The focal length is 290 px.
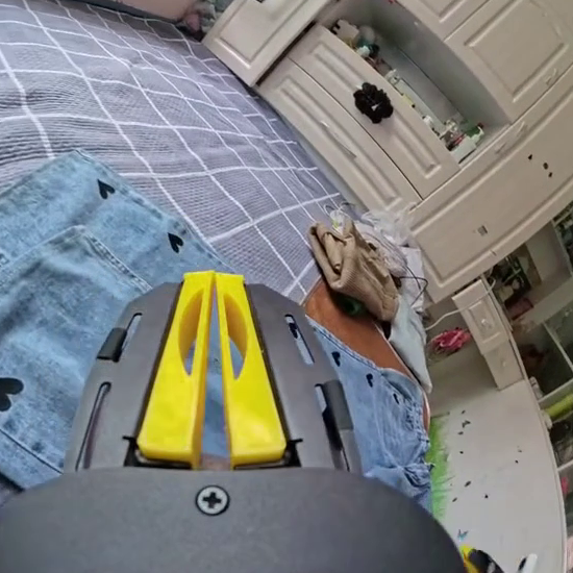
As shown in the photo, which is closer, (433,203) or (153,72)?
(153,72)

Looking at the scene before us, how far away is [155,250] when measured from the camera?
2.513ft

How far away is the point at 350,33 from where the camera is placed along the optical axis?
8.500 feet

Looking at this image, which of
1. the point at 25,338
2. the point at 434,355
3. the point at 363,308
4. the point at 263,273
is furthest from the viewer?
the point at 434,355

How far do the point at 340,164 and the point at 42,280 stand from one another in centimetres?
308.5

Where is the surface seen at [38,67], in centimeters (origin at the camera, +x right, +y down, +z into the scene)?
(-101.5, -97.9, 72.9)

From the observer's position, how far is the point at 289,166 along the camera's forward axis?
2450mm

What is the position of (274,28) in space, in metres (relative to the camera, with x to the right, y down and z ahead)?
(0.043, -2.797, 2.483)

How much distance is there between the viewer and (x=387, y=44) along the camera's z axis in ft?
10.94

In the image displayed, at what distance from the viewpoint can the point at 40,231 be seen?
0.51 meters

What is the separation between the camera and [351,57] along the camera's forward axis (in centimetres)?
252.5

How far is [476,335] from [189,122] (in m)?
3.65

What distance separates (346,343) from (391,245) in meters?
1.42

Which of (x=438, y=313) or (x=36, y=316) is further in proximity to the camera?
(x=438, y=313)

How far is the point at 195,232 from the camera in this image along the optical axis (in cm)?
100.6

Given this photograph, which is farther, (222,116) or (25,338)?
(222,116)

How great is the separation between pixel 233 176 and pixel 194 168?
0.29 m

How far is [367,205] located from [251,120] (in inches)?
59.33

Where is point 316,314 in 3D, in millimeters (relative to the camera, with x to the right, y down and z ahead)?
(139, 126, 1358)

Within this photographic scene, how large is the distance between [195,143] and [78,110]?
2.227 ft

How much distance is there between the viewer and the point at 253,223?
1409 mm

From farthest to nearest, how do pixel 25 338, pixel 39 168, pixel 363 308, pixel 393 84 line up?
pixel 393 84 → pixel 363 308 → pixel 39 168 → pixel 25 338

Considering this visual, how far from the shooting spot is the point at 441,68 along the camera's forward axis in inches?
127.63
